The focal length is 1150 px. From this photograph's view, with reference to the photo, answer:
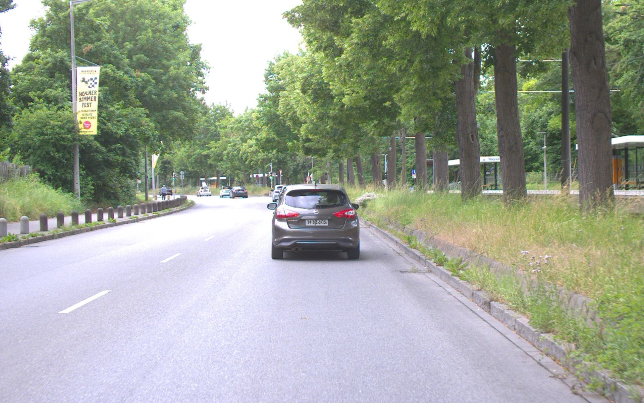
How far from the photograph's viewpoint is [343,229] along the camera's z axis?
2192 centimetres

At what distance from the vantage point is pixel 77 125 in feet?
195

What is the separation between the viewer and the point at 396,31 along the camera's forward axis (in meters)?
24.7

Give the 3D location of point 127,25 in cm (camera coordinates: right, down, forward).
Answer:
(-1337, -1188, 7982)

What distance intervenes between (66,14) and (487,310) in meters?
57.4

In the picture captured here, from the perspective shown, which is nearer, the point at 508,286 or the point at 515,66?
the point at 508,286

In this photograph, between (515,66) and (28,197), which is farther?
(28,197)

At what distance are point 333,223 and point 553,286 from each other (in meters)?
11.1

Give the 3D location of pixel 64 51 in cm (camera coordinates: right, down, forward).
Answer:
(-1461, -832, 6588)

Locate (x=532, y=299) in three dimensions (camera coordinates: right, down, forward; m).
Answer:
(2.23, 1.06, 12.06)

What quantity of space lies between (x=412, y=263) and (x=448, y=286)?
4735mm

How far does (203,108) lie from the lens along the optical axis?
262 ft

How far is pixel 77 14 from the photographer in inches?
2587

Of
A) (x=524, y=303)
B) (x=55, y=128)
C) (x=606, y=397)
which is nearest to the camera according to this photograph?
(x=606, y=397)

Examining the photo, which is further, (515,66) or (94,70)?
(94,70)

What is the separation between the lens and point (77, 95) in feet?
208

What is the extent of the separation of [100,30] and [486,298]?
5564 centimetres

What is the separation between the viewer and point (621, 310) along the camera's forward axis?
9.95 meters

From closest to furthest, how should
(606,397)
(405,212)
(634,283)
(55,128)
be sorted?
1. (606,397)
2. (634,283)
3. (405,212)
4. (55,128)

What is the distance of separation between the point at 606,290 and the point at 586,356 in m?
1.53

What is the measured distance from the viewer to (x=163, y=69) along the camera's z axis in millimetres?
78820

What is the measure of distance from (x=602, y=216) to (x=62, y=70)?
2069 inches

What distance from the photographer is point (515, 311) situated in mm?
12497
